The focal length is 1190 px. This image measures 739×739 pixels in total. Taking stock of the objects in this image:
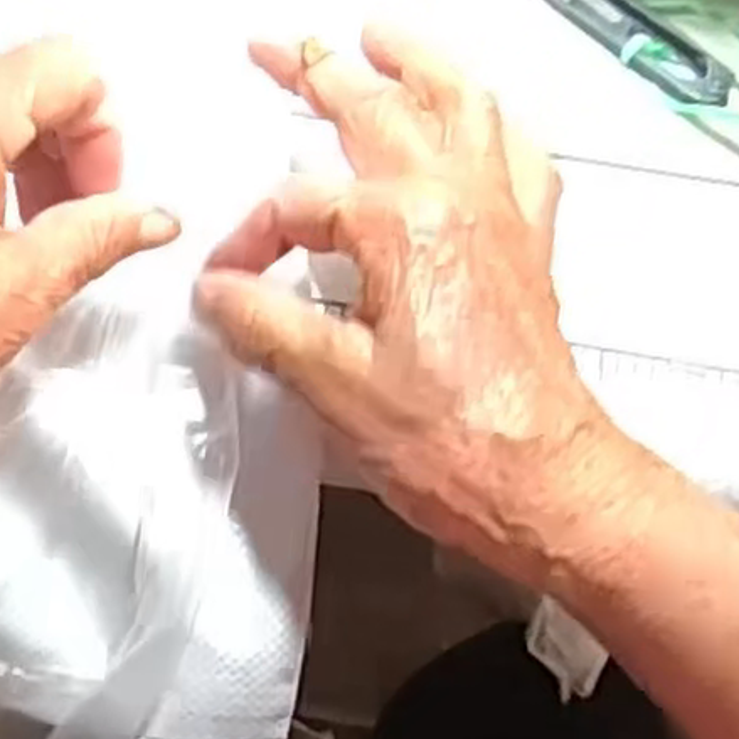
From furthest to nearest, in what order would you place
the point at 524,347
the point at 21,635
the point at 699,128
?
the point at 699,128 → the point at 21,635 → the point at 524,347

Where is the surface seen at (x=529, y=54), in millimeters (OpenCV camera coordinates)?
(49, -100, 408)

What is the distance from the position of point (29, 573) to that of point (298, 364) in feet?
0.33

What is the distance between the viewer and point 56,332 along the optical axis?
312mm

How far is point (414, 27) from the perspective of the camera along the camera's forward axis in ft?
1.35

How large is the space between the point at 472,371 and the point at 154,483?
0.329ft

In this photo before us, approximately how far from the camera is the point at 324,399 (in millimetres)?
290

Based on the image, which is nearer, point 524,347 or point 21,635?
point 524,347

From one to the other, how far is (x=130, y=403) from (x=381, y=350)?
85 millimetres

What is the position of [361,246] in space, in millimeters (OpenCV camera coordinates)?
(-3, -29, 290)

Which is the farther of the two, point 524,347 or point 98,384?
point 98,384

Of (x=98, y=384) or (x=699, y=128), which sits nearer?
(x=98, y=384)

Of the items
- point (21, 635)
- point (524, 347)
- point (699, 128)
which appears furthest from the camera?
point (699, 128)

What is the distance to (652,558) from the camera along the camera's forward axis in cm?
27.7

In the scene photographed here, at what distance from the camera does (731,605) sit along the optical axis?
0.28 meters

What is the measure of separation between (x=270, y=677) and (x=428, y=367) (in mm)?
108

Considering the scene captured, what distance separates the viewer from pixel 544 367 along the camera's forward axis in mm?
289

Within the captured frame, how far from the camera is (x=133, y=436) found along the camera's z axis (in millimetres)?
329

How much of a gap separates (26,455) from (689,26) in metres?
0.26

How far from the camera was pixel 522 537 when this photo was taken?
0.918 ft

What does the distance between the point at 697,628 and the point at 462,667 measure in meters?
0.37

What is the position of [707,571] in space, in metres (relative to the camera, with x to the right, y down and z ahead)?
(0.074, 0.046, 0.278)

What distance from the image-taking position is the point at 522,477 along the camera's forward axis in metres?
0.28
